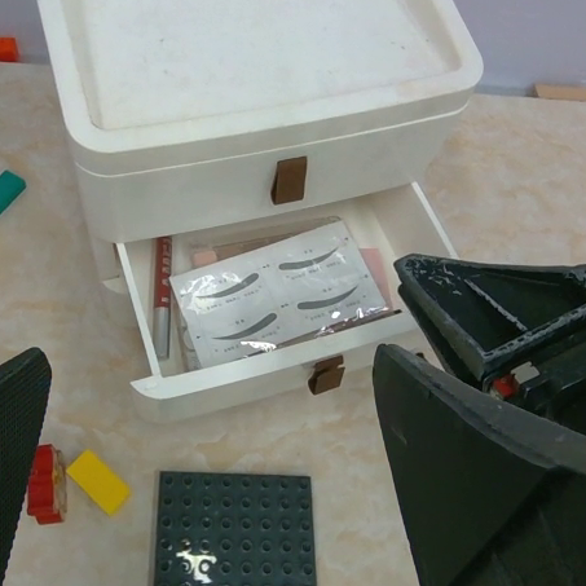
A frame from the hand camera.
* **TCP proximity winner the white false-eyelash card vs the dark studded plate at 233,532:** The white false-eyelash card.
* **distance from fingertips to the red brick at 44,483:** 12 inches.
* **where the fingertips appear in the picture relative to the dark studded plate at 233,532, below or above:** Above.
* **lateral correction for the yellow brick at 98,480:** Left.
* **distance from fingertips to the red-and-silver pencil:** 12 inches.
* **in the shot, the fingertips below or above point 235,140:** Below.
